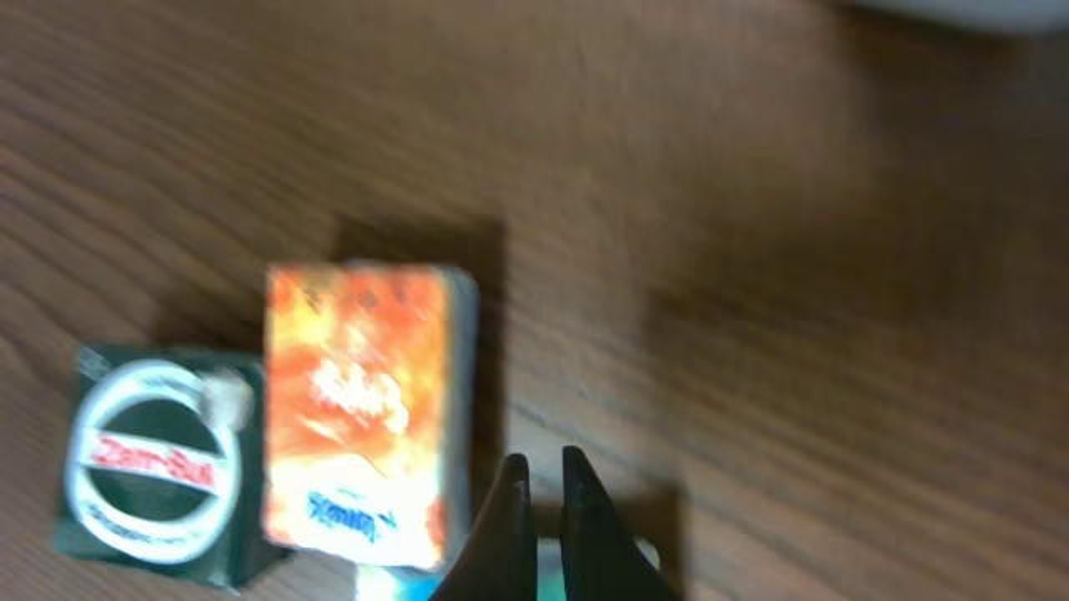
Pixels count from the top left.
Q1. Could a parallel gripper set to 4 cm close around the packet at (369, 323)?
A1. Nope

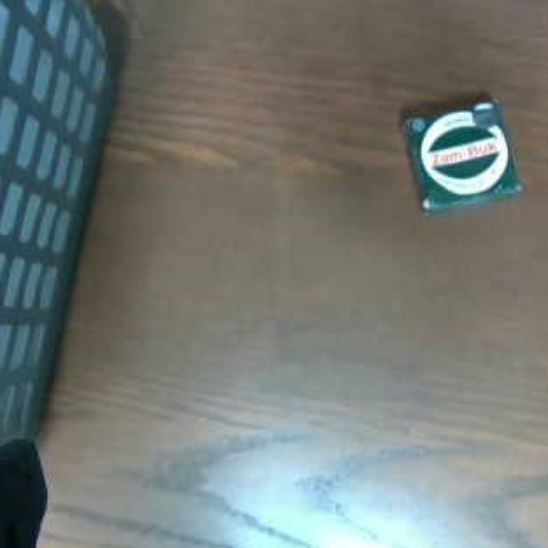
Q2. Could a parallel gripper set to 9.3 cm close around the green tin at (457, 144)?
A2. Yep

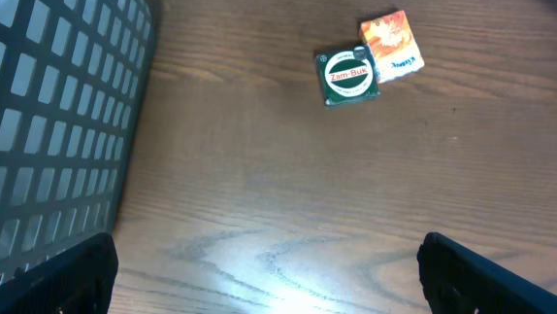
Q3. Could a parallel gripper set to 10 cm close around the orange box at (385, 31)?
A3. Yep

